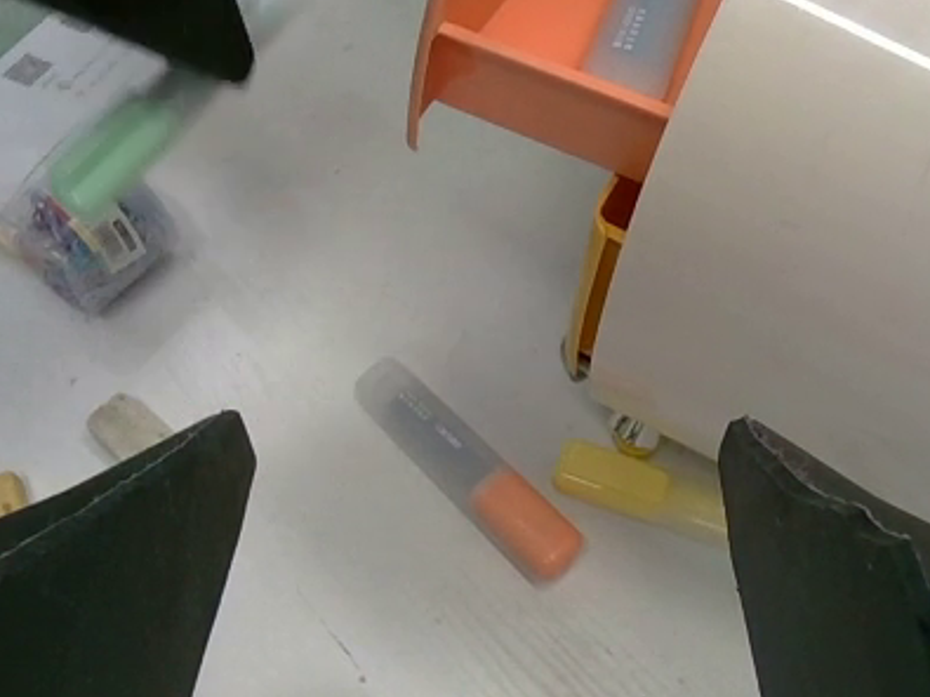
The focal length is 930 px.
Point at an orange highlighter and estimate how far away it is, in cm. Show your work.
Position in the image: (493, 495)
Edges: (443, 493), (488, 448)
Size in the image = √((488 - 443)² + (493 - 448)²) = 64 px
Actual size ≈ 2.7 cm
Distance = focal length × actual size / size in the image = 930 × 2.7 / 64 = 39.2 cm
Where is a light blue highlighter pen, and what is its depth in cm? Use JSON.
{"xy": [641, 36], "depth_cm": 24.6}
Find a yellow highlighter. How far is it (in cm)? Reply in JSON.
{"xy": [599, 476], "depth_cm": 37.4}
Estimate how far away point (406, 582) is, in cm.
36.4
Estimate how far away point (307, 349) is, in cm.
41.6
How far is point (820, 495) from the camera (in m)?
0.109
